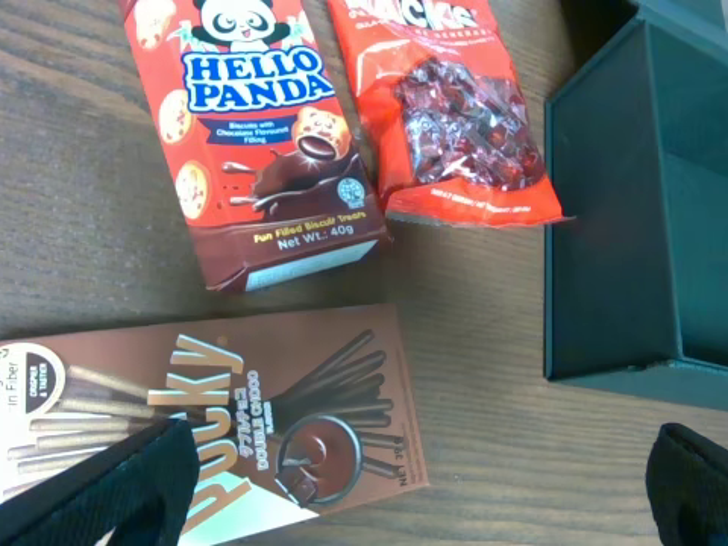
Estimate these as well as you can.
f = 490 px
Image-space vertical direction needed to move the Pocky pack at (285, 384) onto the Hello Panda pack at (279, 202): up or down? up
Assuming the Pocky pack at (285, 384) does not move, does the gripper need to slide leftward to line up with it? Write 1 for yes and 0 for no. 1
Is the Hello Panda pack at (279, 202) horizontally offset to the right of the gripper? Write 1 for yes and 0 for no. 0
